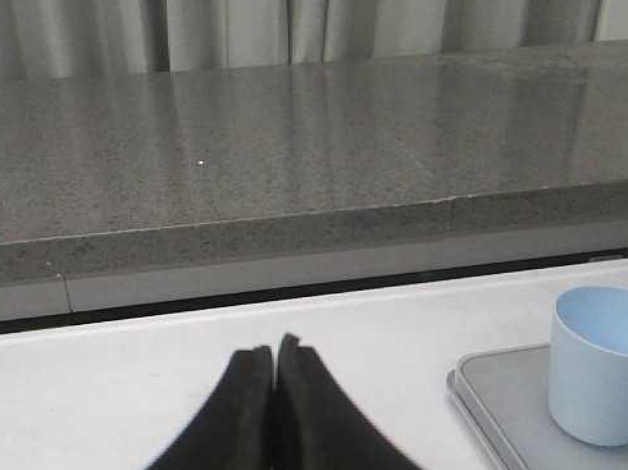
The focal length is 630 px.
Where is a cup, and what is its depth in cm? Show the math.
Position in the image: (614, 336)
Edge pixels: (608, 446), (620, 289)
Size in the image = √((620 − 608)² + (446 − 289)²) = 157 px
Actual size ≈ 10.0 cm
Distance from the camera = focal length × actual size ÷ size in the image = 630 × 10.0 ÷ 157 = 40.1 cm
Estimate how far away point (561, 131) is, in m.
0.77
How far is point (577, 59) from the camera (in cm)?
110.5
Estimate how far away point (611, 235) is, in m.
0.68
